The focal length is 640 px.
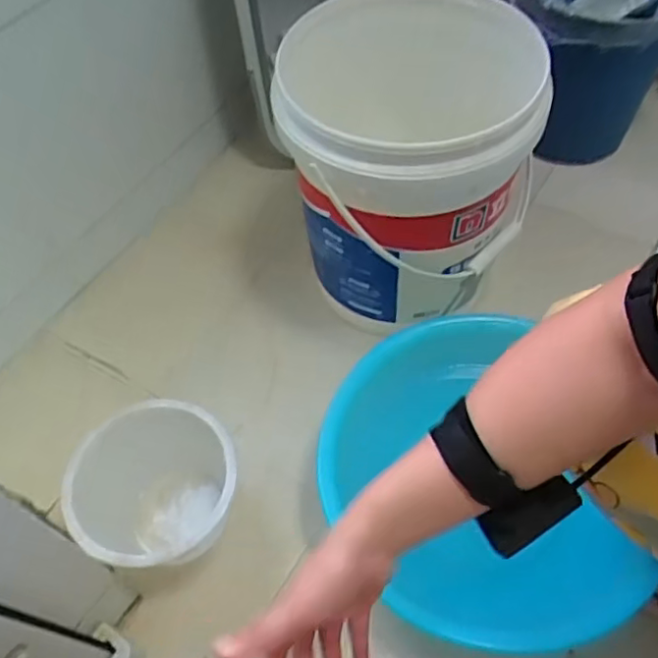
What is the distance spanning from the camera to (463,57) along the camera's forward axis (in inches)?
32.49

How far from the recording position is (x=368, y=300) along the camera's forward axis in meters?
0.875

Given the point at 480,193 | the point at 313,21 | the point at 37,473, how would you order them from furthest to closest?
the point at 37,473, the point at 313,21, the point at 480,193

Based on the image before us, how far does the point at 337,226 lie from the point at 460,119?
0.322m

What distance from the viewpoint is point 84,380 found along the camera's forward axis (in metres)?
0.925

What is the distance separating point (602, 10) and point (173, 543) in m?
1.022

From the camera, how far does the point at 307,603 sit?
0.414 m

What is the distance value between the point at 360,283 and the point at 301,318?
199mm

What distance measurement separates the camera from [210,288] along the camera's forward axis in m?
0.994

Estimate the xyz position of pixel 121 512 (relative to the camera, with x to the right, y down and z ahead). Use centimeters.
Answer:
(-24.6, 21.7, 75.4)

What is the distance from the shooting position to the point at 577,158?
3.655 feet

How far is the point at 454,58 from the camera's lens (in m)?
0.827

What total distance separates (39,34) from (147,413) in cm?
83.4

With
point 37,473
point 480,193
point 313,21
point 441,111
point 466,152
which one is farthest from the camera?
point 441,111

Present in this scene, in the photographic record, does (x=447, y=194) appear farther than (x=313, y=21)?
No

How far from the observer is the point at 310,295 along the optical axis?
1.021 metres

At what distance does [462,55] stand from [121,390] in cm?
65.9

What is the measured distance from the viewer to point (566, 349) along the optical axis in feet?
1.238

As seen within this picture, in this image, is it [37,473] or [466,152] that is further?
[37,473]

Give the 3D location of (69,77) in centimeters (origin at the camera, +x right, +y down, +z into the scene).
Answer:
(-49.7, -48.2, 123.5)

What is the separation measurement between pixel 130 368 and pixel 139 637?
38.3cm

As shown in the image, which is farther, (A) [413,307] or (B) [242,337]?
(B) [242,337]

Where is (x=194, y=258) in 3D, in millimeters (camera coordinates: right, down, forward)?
(-206, -108, 986)
